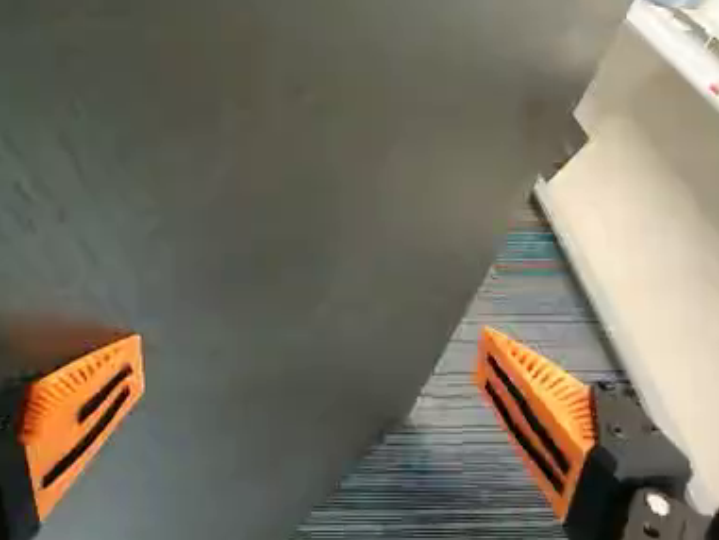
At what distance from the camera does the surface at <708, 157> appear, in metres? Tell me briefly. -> The camera is separated from the surface at <708, 157> by 1.088 m.
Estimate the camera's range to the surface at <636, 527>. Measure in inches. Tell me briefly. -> The surface at <636, 527> is at a depth of 4.3 in.
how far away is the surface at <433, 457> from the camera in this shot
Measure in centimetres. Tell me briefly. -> The surface at <433, 457> sits 108.0 cm from the camera.
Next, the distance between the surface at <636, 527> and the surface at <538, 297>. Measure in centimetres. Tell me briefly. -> Going straight from the surface at <636, 527> to the surface at <538, 297> covers 134.5 cm.
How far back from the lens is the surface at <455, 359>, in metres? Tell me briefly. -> Relative to the camera, the surface at <455, 359> sits at a depth of 1.225 m.
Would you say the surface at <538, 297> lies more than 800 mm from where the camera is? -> yes
